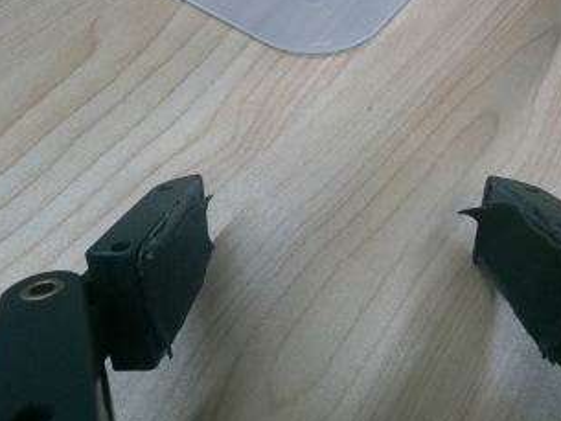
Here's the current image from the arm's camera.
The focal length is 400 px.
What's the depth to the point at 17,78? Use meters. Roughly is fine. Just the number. 0.14
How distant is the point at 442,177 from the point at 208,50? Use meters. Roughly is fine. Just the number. 0.09
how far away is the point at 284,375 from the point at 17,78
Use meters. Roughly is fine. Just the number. 0.13
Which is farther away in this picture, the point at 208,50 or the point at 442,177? point at 208,50
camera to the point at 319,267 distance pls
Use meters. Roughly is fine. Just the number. 0.10
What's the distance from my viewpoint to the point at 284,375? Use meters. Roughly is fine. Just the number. 0.09
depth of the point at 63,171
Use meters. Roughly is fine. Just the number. 0.12
